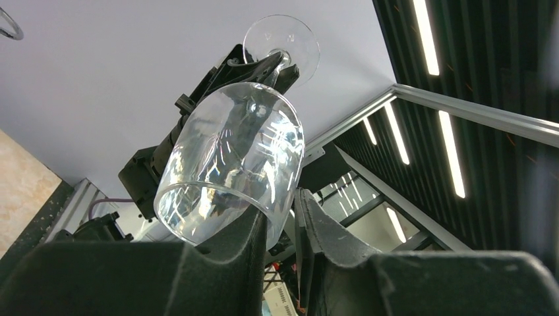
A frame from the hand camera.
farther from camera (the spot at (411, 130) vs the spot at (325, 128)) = spot at (411, 130)
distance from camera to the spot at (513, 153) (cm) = 223
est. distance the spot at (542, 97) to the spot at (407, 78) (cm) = 118
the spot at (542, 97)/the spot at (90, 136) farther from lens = spot at (542, 97)
